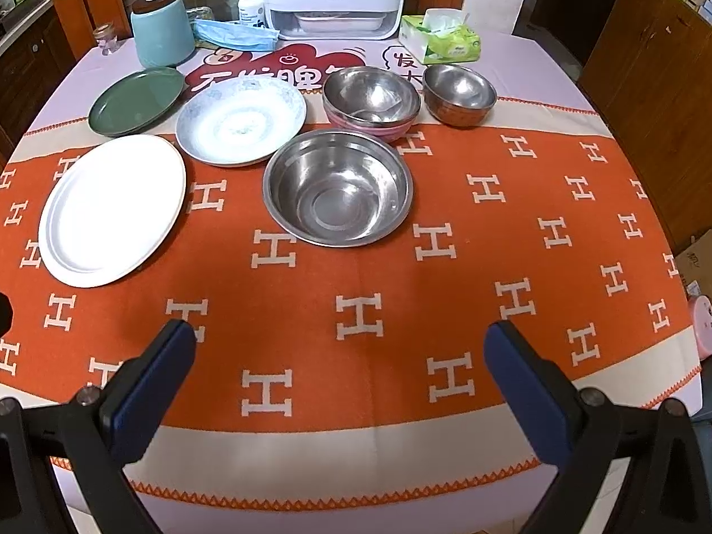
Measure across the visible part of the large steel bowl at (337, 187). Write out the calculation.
Real size ≈ 15.4 cm
Edge pixels: (263, 176), (413, 201)
Apparent size = √((413 - 263)² + (201 - 176)²) = 152 px
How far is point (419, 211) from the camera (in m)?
0.39
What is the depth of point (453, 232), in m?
0.38
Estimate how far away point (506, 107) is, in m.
0.52
